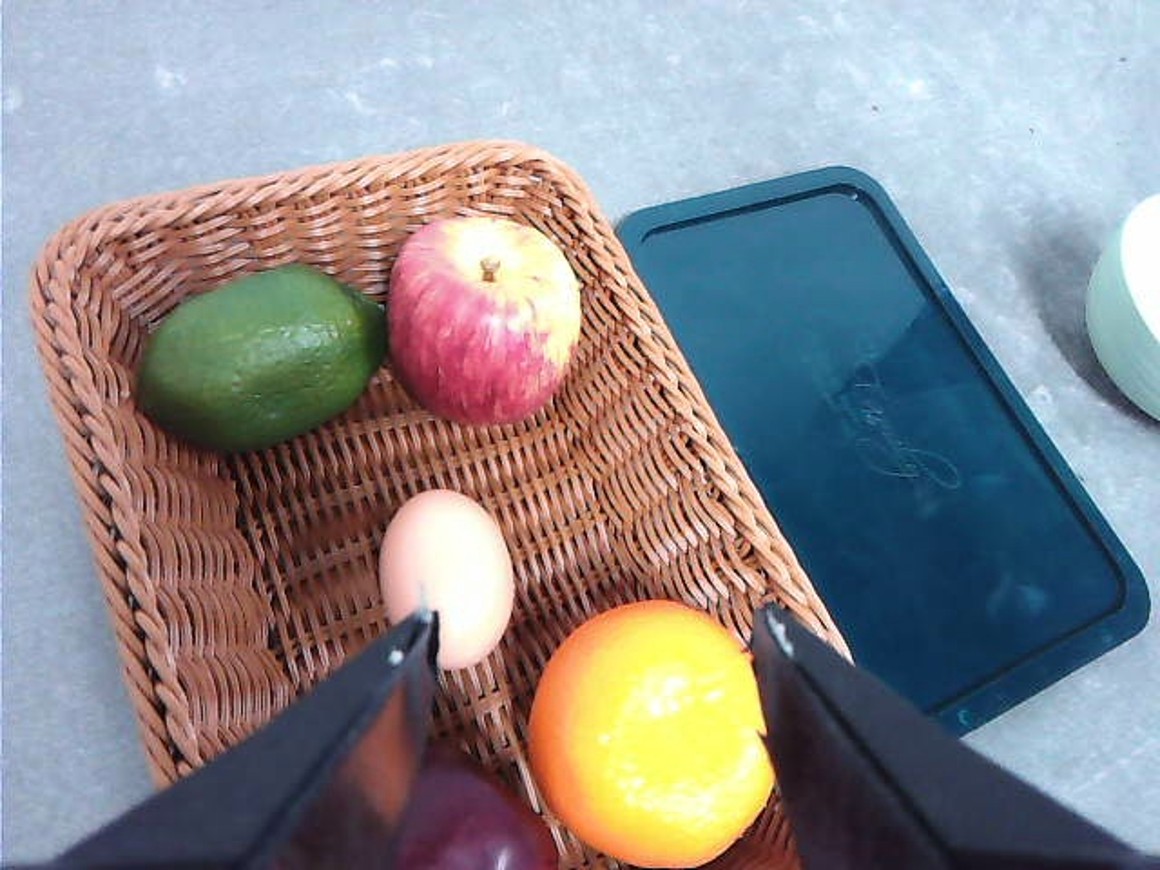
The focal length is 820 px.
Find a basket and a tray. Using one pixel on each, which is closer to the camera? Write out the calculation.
Basket: at (240, 566), depth: about 28.3 cm
Tray: at (968, 570), depth: about 36.6 cm
Compare the depths: 28.3 < 36.6
Closer: basket
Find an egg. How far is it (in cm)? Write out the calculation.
Pixel: (444, 560)
Opposite edges: (447, 490), (447, 667)
Span in the image = 667 - 490 = 177 px
Physical span: about 5.9 cm
Depth = focal length * physical span / span in the image = 820 * 5.9 / 177 = 27.3 cm
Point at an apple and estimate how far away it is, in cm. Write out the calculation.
Pixel: (484, 294)
Opposite edges: (483, 218), (483, 423)
Span in the image = 423 - 218 = 205 px
Physical span: about 7.5 cm
Depth = focal length * physical span / span in the image = 820 * 7.5 / 205 = 30.0 cm
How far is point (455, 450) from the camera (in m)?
0.328
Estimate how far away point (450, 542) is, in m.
0.269
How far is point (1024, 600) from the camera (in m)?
0.365
